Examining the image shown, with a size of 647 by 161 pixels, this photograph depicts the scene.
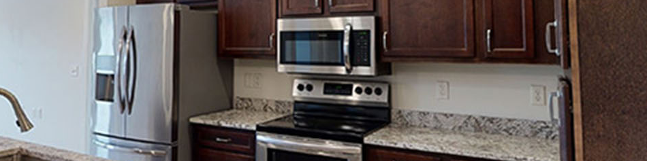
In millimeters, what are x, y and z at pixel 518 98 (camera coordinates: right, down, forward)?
(1033, 93, 2758)

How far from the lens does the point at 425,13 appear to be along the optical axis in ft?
8.64

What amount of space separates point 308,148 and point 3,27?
4027mm

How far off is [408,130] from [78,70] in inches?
119

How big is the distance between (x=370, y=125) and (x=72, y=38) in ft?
9.70

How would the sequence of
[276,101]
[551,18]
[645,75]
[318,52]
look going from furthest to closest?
[276,101] → [318,52] → [551,18] → [645,75]

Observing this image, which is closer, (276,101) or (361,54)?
(361,54)

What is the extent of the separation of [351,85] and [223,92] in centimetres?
98

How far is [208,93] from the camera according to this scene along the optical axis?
3.25 meters

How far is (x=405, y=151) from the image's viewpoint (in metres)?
2.42

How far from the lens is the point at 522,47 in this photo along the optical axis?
246 cm

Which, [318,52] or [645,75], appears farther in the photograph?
[318,52]

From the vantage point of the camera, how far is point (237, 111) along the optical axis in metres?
3.38

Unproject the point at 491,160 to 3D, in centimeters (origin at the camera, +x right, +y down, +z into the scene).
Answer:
(73, 36, 227)

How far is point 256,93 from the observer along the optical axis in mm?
3465

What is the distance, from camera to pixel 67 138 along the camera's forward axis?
13.7 feet

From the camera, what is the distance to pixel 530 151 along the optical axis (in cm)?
230

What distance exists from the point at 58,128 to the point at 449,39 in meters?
3.65

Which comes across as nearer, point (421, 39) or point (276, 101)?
point (421, 39)

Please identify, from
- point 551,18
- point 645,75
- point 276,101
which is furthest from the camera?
point 276,101

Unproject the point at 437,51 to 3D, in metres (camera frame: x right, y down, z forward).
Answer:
(0.59, -0.16, 2.64)

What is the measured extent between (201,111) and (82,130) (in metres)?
1.66

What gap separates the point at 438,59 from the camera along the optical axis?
264cm
